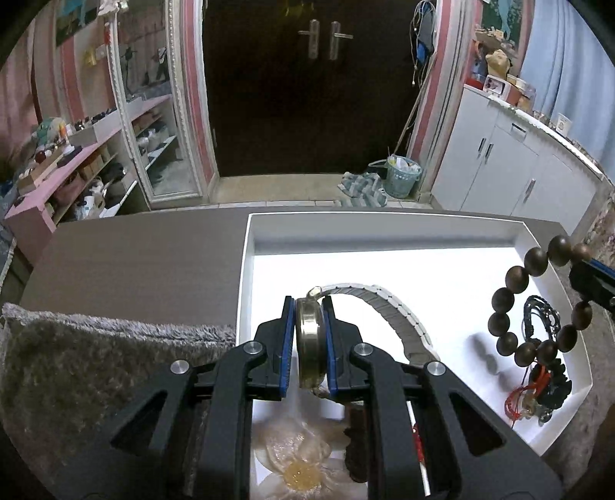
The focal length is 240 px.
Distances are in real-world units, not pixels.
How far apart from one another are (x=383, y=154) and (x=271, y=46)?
44.49 inches

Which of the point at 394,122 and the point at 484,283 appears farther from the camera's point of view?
the point at 394,122

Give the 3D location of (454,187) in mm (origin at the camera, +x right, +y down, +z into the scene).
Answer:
(943, -372, 1283)

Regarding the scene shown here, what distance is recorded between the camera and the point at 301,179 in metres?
1.696

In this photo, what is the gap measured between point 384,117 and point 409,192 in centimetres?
59.6

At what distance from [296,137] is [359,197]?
0.602 m

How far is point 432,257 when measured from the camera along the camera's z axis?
0.680ft

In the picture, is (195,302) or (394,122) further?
(394,122)

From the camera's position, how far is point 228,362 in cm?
7.0

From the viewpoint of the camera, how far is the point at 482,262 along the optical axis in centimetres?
20.8

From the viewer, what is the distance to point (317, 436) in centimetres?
10.5

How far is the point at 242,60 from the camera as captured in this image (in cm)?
108.0

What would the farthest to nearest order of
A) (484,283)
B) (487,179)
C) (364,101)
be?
(364,101) > (487,179) > (484,283)

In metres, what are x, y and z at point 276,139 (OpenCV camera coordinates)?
(-0.211, -0.735, 1.531)

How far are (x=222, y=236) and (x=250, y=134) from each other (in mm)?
1504

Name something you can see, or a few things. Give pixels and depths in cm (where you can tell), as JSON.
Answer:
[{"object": "fabric flower", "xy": [296, 458]}, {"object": "silver link band", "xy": [400, 312]}, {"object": "metal watch", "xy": [309, 346], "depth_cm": 9.1}, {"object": "bracelet", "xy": [534, 308]}, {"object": "white tray", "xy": [246, 269], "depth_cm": 15.5}, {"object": "brown table", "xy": [135, 254], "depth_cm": 19.3}]

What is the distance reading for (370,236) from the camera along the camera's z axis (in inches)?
8.12

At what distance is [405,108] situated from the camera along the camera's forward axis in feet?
4.537
